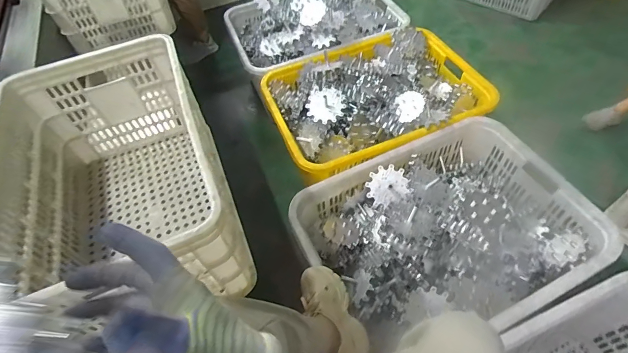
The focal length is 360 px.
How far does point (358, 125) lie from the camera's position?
4.242 feet

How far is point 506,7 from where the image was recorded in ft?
7.046

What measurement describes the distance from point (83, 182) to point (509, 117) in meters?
1.946

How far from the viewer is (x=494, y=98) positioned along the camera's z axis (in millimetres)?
1370

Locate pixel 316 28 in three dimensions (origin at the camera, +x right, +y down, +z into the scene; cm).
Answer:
(1.3, -64.9, 155.7)

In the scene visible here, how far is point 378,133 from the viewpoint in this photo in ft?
4.429

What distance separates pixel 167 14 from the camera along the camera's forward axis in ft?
4.109

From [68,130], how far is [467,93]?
4.316 feet

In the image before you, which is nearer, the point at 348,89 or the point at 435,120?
the point at 435,120

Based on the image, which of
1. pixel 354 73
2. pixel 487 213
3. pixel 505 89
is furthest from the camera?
pixel 505 89

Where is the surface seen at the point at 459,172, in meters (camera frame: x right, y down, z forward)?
(0.494, -0.017, 1.231)

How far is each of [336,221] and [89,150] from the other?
745 mm

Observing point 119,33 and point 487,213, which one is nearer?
point 487,213

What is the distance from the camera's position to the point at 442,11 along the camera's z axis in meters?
2.322

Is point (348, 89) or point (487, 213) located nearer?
point (487, 213)

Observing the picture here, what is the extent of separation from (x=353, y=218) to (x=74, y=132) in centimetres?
84.6

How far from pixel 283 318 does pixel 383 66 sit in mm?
1068

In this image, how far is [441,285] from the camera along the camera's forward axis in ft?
3.268

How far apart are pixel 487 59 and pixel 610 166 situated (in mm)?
850

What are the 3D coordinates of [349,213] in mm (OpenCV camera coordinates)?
(126, 128, 1279)

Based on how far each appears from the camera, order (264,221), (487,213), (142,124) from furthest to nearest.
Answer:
(264,221) → (487,213) → (142,124)

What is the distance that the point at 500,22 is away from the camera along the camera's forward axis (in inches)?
93.04

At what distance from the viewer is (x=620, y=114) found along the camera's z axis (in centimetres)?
154.5
